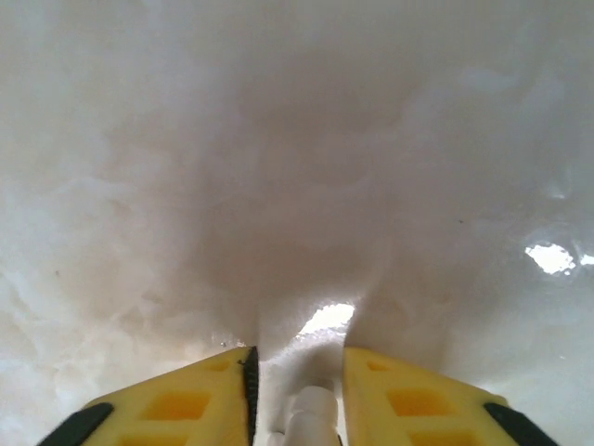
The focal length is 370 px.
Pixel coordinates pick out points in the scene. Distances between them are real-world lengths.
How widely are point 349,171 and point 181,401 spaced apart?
0.184 feet

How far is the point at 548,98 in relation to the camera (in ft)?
0.202

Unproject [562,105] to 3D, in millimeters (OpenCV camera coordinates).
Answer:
(45, -21, 62)

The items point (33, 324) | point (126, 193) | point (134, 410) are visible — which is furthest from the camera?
point (33, 324)

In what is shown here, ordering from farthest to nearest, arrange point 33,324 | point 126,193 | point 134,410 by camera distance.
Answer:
1. point 33,324
2. point 126,193
3. point 134,410

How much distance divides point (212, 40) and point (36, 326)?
9.7 centimetres

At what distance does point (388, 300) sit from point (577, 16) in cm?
6.1

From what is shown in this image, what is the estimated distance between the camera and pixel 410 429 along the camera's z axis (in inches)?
2.24

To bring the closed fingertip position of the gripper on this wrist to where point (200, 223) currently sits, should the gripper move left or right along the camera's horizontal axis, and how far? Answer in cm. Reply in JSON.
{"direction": "left", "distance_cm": 2.3}

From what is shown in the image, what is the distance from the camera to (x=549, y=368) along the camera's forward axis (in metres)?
0.082

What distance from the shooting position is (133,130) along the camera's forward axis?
7.7cm

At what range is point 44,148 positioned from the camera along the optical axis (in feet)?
0.272

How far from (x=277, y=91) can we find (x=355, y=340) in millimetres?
59

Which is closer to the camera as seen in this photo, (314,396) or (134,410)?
(134,410)

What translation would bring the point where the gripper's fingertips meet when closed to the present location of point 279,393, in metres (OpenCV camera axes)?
(-0.005, 0.010, 0.006)

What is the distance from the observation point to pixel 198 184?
8.0 centimetres

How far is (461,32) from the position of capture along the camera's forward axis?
0.060 m

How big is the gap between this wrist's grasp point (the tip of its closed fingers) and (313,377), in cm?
0.6

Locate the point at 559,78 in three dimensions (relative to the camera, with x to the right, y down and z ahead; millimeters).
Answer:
(44, -25, 60)

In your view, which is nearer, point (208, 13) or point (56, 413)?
point (208, 13)

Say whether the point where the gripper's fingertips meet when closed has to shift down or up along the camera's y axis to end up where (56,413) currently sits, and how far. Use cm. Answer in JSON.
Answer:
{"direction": "down", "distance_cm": 2.8}

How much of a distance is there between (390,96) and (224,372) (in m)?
0.064

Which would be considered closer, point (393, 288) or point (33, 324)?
point (393, 288)

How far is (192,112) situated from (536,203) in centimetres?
6.9

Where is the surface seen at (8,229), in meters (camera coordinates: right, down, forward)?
(-0.075, 0.001, 0.094)

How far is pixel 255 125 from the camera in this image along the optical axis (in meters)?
0.072

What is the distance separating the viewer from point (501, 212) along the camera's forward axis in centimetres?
7.1
